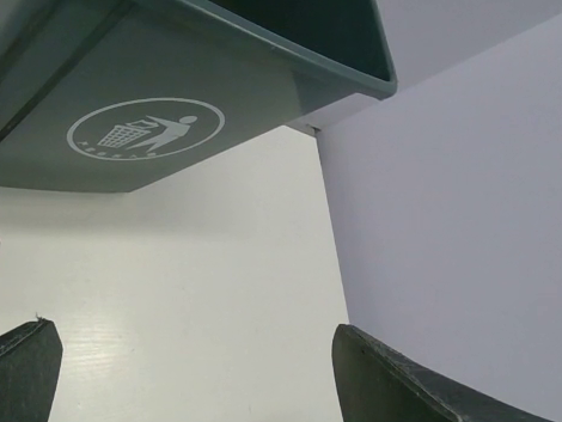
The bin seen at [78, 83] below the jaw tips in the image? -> No.
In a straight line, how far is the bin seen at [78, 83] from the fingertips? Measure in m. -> 0.243 m.
